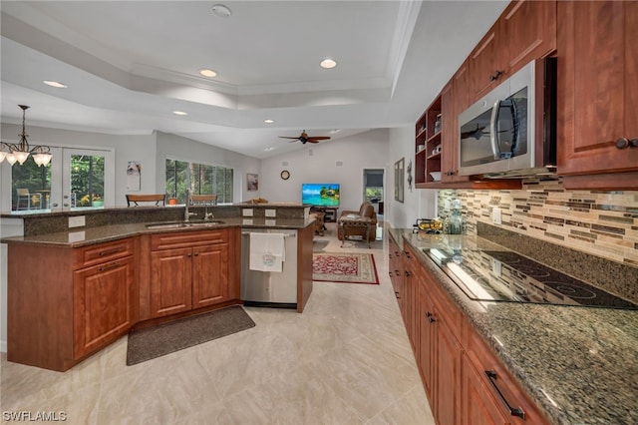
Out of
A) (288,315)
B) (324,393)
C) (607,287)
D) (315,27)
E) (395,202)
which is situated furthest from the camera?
(395,202)

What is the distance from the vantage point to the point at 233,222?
323 cm

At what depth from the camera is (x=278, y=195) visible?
10672mm

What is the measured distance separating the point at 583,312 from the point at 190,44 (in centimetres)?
319

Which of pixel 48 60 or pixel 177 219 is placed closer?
pixel 48 60

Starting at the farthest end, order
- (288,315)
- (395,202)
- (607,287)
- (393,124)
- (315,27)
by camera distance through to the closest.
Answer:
1. (395,202)
2. (393,124)
3. (288,315)
4. (315,27)
5. (607,287)

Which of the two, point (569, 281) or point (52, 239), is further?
point (52, 239)

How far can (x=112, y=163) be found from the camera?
5707mm

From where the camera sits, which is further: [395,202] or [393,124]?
[395,202]

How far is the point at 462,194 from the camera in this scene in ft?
9.50

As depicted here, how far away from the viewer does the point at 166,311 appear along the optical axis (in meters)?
2.73

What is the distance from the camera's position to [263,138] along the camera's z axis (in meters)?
7.30

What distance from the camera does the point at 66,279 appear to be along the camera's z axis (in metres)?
2.00

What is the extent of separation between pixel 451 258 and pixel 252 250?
201 cm

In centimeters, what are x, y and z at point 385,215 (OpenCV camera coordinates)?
(234, 12, 994)

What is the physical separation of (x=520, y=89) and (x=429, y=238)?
5.13 feet

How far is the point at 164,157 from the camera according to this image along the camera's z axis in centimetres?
600

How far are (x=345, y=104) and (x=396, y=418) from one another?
307 centimetres

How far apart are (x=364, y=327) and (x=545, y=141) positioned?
220 centimetres

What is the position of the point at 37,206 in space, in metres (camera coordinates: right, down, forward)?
(-4.96, -0.11, 4.97)

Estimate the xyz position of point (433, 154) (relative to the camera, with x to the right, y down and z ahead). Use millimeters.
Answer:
(1220, -623, 3014)

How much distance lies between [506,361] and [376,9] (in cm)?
224

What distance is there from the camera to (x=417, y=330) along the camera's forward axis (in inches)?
78.8
